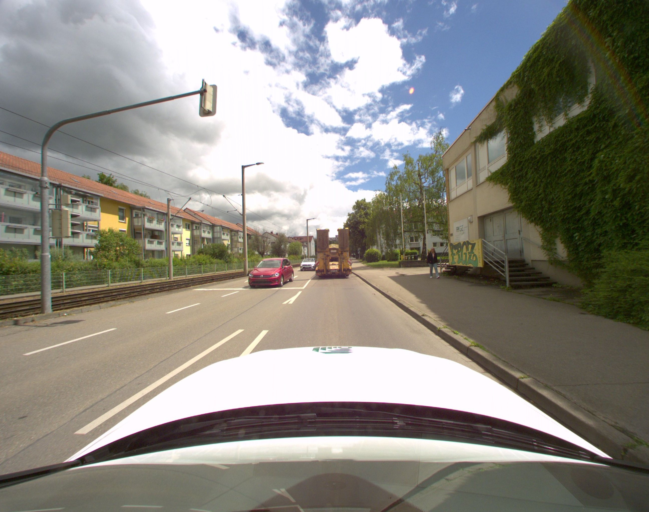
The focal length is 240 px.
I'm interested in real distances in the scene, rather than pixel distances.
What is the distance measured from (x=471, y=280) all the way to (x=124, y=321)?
42.6 feet

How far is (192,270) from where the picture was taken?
27.7m

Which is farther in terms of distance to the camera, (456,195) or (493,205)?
(456,195)

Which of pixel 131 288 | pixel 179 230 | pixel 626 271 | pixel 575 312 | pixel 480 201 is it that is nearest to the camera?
pixel 626 271

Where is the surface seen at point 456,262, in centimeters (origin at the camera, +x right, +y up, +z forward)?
(646, -40, 1231)

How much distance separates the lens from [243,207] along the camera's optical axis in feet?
68.5

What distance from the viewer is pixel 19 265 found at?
13550 mm

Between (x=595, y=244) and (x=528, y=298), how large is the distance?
219 cm

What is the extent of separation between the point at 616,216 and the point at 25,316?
16.2 metres

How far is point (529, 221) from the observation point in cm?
906

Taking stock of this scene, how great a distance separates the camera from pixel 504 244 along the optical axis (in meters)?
11.5

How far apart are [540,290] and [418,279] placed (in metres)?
6.29

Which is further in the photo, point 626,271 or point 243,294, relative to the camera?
point 243,294

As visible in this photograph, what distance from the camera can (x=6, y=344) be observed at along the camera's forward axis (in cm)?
479

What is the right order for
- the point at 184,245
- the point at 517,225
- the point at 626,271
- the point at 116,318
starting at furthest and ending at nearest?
the point at 184,245 > the point at 517,225 > the point at 116,318 > the point at 626,271

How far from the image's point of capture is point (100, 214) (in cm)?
2418

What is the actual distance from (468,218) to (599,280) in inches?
393

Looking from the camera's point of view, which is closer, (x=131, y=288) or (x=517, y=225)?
(x=517, y=225)

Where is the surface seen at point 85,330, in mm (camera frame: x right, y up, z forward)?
(-5659, -1744, 5642)

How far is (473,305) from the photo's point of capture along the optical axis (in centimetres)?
644

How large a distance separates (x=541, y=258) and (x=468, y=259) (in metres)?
2.60

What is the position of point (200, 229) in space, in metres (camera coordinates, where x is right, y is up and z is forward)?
(-24.01, 4.59, 45.50)

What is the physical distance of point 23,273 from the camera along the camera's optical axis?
44.7 ft
